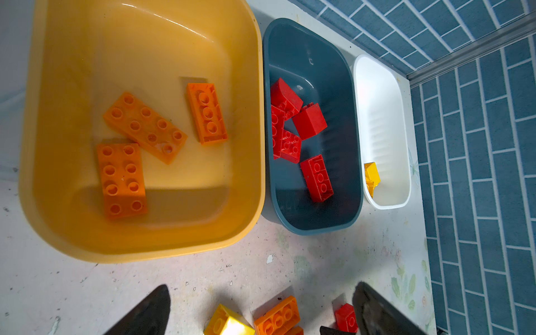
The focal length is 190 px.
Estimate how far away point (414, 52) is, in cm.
54.9
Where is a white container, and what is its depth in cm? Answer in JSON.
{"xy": [378, 95], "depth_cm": 38.6}
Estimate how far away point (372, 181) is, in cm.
33.8
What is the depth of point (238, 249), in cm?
24.1
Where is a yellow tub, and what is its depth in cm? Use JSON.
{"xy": [142, 47], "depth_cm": 20.0}
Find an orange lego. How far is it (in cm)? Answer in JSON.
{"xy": [129, 116], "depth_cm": 17.2}
